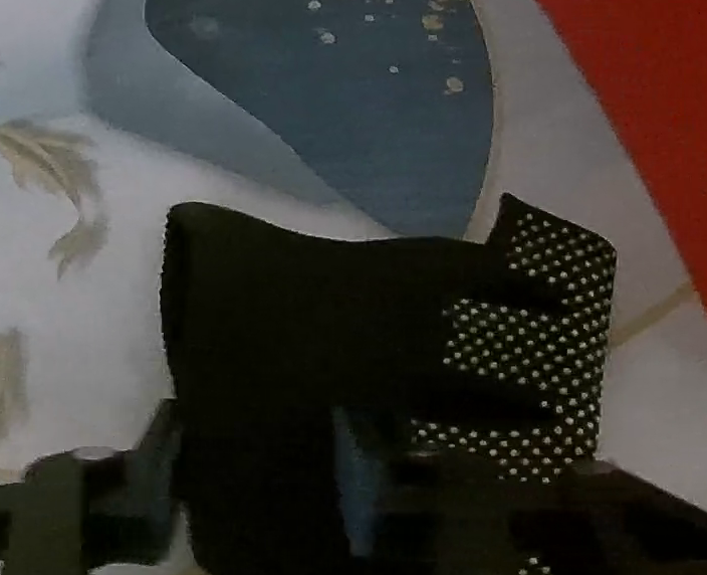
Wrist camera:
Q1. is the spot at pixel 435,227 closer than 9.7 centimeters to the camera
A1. No

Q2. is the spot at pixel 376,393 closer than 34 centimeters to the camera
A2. Yes

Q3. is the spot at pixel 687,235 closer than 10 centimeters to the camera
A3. No

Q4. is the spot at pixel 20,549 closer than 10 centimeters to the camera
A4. Yes

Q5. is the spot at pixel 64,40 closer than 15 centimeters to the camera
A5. No

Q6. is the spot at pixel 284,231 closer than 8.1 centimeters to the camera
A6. No

